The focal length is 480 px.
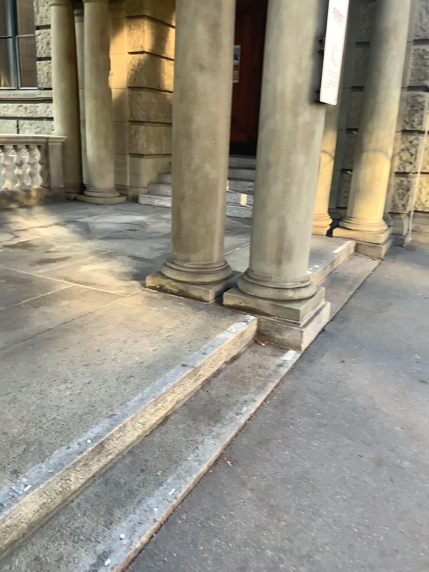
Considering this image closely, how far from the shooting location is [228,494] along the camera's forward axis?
1.92 metres

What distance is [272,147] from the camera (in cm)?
306

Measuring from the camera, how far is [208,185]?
3.40 metres

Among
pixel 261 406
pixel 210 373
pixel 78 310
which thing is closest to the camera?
pixel 261 406

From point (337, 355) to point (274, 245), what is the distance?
2.74ft

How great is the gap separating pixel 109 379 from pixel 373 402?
4.72 feet

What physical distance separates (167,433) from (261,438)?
0.45m

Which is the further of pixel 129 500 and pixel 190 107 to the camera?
pixel 190 107

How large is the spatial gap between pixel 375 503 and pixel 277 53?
249 centimetres

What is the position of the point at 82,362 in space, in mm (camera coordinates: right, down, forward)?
(-682, 428, 2475)

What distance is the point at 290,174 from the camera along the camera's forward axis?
3.06 m

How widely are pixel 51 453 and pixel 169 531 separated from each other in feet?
1.72

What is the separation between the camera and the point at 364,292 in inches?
170

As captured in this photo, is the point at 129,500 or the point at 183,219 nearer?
the point at 129,500

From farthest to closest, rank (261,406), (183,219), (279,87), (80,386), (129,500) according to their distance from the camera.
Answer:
(183,219)
(279,87)
(261,406)
(80,386)
(129,500)

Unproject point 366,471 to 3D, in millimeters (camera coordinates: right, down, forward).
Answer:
(674, 846, 2098)

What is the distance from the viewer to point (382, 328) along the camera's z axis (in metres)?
3.61

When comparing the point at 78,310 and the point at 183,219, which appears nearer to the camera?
the point at 78,310

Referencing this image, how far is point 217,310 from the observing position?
331cm

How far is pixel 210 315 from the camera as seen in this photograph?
3215 mm

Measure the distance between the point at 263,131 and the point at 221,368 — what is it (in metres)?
1.53

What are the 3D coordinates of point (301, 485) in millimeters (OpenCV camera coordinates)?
(369, 859, 1990)

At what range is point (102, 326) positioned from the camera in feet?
9.59
